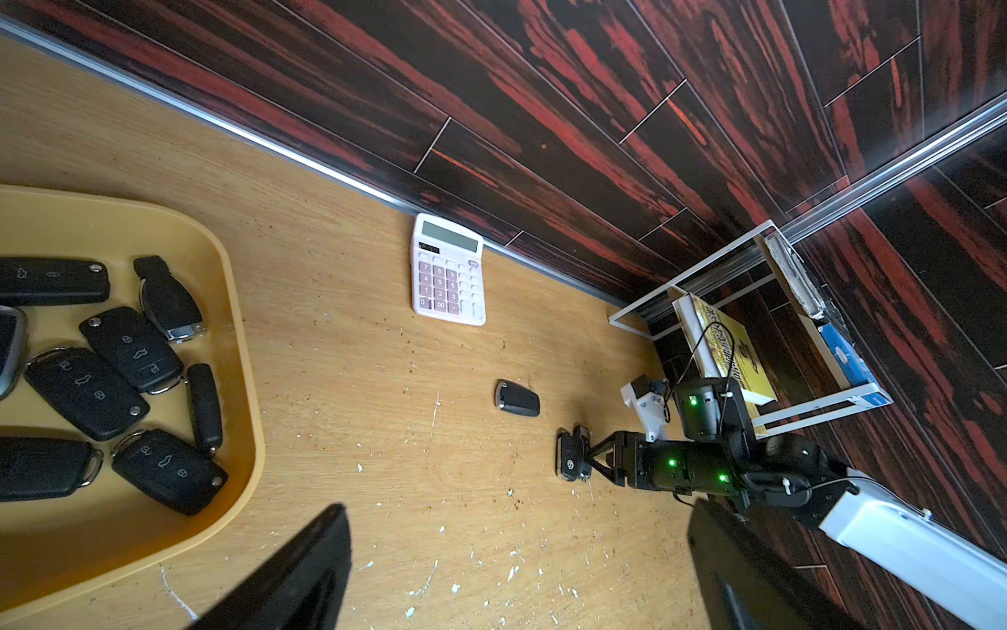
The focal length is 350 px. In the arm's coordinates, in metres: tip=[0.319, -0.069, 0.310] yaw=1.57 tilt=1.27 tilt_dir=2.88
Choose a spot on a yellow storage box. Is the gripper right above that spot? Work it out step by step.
Yellow storage box: at (239, 350)
Going straight down, the gripper lands at: (266, 596)
Offset right in the picture: about -0.091 m
Offset up in the picture: about 0.142 m
Picture right, in the arm's axes = (cos(yaw), sin(yaw)) = (cos(1.57), sin(1.57)) = (0.001, 1.000)
Picture up, in the arm's axes = (-sin(yaw), cos(yaw)) = (-1.000, 0.001)
Move = offset right * picture right + offset up * picture up = -0.091 * (0.001, 1.000) + 0.142 * (-1.000, 0.001) = (-0.142, -0.091) m
Goal = tip + move = (0.319, -0.069) + (-0.142, -0.091) = (0.177, -0.160) m
Distance to move = sqrt((-0.142)^2 + (-0.091)^2) = 0.169 m
Lined up (within 0.02 m)? 0.169 >= 0.02, so no
